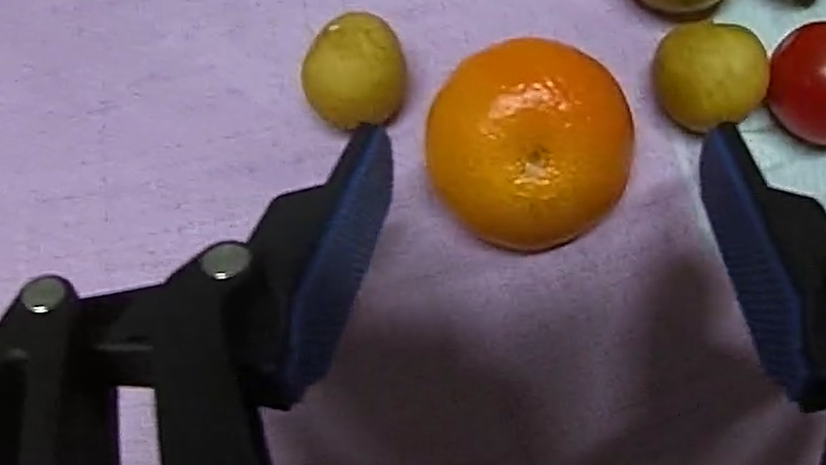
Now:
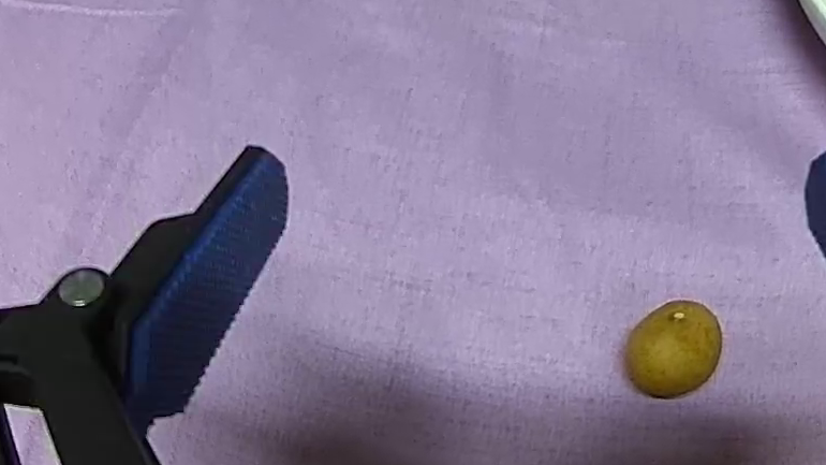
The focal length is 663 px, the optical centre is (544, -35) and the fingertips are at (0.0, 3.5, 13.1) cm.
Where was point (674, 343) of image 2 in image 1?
[333, 54]
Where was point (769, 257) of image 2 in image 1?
out of view
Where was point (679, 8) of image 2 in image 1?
out of view
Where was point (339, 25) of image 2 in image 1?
out of view
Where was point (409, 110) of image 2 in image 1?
out of view
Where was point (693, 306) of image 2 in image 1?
[350, 11]
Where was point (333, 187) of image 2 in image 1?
[26, 52]
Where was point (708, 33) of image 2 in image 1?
out of view
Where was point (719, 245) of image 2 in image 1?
out of view
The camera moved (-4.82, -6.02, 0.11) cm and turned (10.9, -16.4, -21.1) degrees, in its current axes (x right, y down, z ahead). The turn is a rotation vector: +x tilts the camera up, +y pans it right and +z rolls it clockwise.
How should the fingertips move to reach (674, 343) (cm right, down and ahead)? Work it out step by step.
In image 1: (333, 54)
Lens distortion: too large to triangulate
Depth by eye ≈ 14.7 cm
Right of the camera ≈ 3.3 cm
Down from the camera ≈ 9.6 cm
From the fingertips = (right, down, depth) − fingertips = (3.3, 9.6, 14.7) − (0.0, 3.5, 13.1) = (3.3, 6.1, 1.6) cm
Between the fingers? no
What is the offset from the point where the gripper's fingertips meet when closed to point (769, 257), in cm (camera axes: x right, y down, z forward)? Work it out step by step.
In image 1: out of view, so can't triangulate
Depth by eye ≈ 18.7 cm
Right of the camera ≈ 7.2 cm
Down from the camera ≈ 9.3 cm
From the fingertips = (right, down, depth) − fingertips = (7.2, 9.3, 18.7) − (0.0, 3.5, 13.1) = (7.2, 5.8, 5.6) cm
Between the fingers? no
